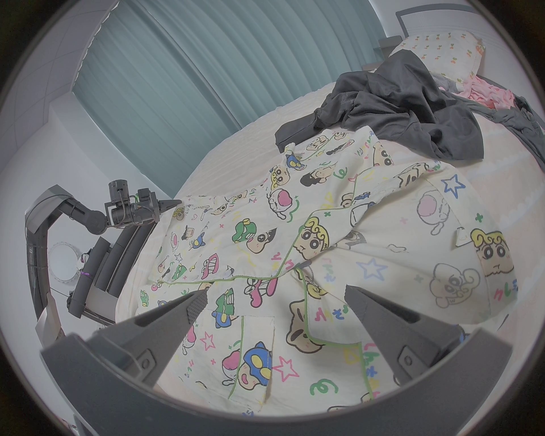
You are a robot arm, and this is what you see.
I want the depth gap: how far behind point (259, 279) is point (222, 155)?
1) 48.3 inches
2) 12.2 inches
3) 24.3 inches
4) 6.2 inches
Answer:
3)
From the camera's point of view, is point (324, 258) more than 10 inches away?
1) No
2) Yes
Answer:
1)
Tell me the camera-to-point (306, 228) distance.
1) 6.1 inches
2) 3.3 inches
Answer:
1)
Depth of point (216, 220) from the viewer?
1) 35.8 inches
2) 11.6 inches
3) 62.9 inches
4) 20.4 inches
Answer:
2)
